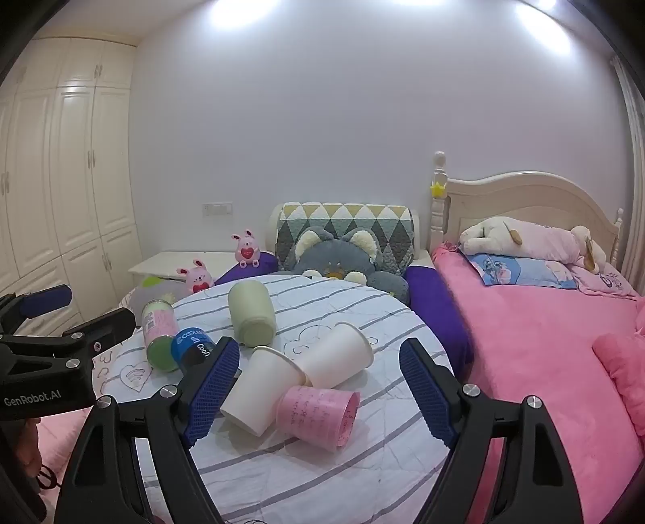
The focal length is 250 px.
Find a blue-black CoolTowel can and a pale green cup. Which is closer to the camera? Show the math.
Blue-black CoolTowel can: pixel (193, 348), depth ≈ 27.5 cm
Pale green cup: pixel (252, 312), depth ≈ 36.2 cm
Depths: 27.5 < 36.2
Closer: blue-black CoolTowel can
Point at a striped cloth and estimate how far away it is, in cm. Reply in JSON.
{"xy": [315, 475], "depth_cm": 18.2}
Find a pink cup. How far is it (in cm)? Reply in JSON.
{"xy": [318, 415], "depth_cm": 20.1}
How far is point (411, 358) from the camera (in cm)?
9.9
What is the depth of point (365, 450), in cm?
20.6
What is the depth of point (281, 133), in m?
1.180
